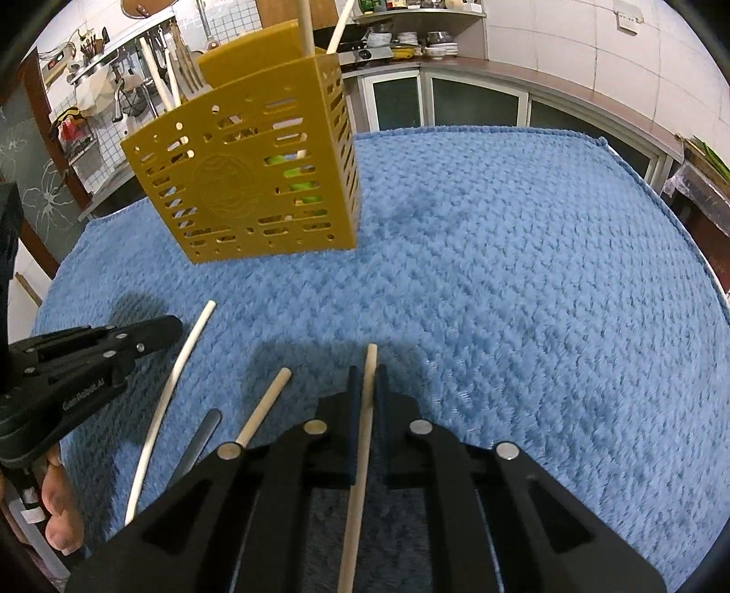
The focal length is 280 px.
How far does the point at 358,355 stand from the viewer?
0.472 ft

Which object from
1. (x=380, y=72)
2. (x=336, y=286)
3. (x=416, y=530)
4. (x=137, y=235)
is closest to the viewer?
(x=416, y=530)

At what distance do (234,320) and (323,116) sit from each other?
5.28 inches

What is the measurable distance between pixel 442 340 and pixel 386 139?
0.271m

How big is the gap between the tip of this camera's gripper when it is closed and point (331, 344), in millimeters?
31

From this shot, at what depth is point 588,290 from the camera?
5.66 inches

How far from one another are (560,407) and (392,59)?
1370mm

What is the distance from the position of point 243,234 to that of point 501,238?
18.4 centimetres

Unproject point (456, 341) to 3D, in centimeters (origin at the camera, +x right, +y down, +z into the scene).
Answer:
(4.8, 2.2, 14.1)

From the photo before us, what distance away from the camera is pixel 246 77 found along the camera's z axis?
9.9 centimetres

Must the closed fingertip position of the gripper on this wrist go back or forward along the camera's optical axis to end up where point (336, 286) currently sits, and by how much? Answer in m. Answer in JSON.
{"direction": "forward", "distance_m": 0.044}

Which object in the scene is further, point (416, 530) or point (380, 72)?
point (380, 72)

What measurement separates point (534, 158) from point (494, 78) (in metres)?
0.785

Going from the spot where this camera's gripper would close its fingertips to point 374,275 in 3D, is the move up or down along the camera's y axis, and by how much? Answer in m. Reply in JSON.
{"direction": "up", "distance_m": 0.052}

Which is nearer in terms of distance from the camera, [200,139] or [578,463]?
[578,463]

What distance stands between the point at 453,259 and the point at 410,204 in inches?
2.70

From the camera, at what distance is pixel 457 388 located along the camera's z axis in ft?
0.415

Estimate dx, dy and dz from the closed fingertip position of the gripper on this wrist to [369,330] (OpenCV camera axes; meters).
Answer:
(0.001, -0.020, 0.023)

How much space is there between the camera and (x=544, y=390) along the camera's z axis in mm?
116

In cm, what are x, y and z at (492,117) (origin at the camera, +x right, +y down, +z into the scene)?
(48.4, -69.3, 82.1)

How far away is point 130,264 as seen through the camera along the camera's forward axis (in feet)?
0.789

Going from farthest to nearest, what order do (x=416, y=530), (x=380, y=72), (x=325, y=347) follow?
1. (x=380, y=72)
2. (x=325, y=347)
3. (x=416, y=530)

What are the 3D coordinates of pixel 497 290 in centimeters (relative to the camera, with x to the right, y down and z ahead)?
(7.9, -0.6, 15.5)

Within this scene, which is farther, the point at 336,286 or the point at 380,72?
the point at 380,72

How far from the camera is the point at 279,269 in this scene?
0.624 ft

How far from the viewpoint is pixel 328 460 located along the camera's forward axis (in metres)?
0.069

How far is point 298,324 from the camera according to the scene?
0.161 m
